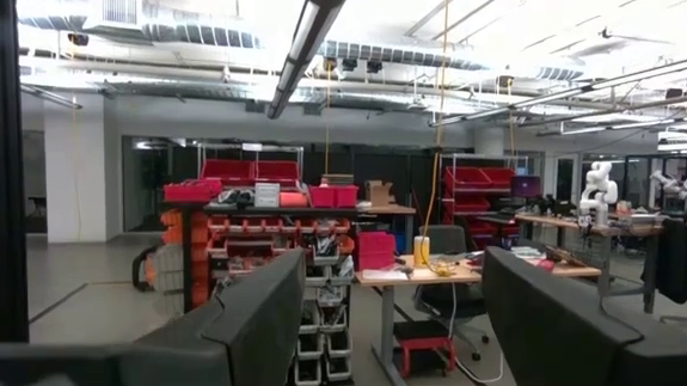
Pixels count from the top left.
Where along the depth axis is point (251, 208), counting from the camera? Reply in plain English. The estimated depth of point (251, 208) from the camera is 2.27 m.
So which is further, point (559, 374) or point (164, 2)? Reply in plain English. Of point (559, 374) and point (164, 2), the one with the larger depth is point (164, 2).
Is point (412, 314) further back in the scene than point (145, 147)? True or false? False.
Quick one: depth of point (215, 132)? Reply in plain English. The distance from the camera to point (215, 132) is 5.93 m.
